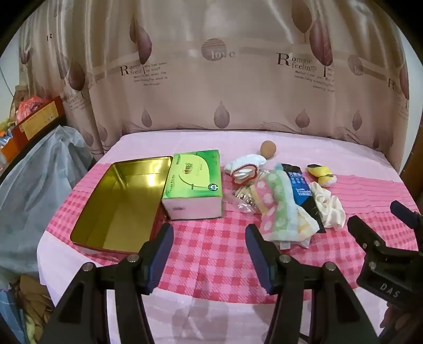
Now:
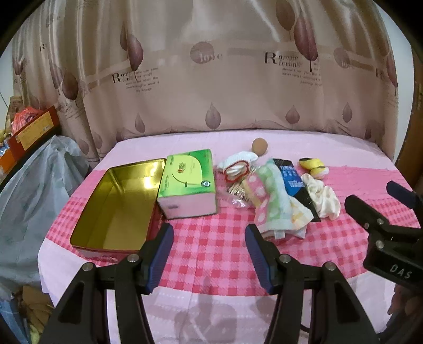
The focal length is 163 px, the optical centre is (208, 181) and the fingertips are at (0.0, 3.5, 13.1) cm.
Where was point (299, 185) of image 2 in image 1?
[307, 194]
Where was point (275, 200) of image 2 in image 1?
[282, 210]
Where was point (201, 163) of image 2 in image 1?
[208, 164]
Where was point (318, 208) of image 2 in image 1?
[324, 219]
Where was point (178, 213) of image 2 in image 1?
[182, 215]
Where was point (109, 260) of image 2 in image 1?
[109, 258]
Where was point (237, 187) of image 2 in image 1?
[244, 191]
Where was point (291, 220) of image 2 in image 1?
[297, 231]
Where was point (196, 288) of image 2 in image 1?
[197, 292]
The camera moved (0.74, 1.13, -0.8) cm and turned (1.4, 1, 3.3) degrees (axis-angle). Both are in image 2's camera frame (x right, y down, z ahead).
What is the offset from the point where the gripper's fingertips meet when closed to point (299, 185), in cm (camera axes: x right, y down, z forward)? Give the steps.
Match in image 1: (307, 194)
Lens distortion: too large to triangulate
Depth: about 25.8 cm
Right of the camera: about 16.4 cm
Down from the camera: about 0.6 cm
Offset = (right, down, depth) - fingertips = (16.4, 0.6, 25.8) - (0.0, 3.5, 13.1) = (16.4, -2.9, 12.7) cm
Between the fingers? no
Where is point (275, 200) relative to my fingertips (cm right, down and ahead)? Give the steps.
Match in image 1: (282, 210)
Lens distortion: small
Corrected for the turn = (282, 210) rotated by (-1.4, -1, -3.3) degrees = (281, 210)
Disparity in y = 210 - 200 = 10 px
Pixels from centre = 210 - 181 = 29 px
Depth = (focal length * move down - pixels from centre * move ahead) / disparity = (163 * 1.13 - 29 * (-0.8)) / 10 = (184.19 - (-23.2)) / 10 = 207.39 / 10 = 20.7 cm
Right of the camera: about 9.0 cm
Down from the camera: about 2.5 cm
Offset = (right, down, depth) - fingertips = (9.0, 2.5, 20.7) - (0.0, 3.5, 13.1) = (9.0, -1.0, 7.6) cm
Between the fingers? no
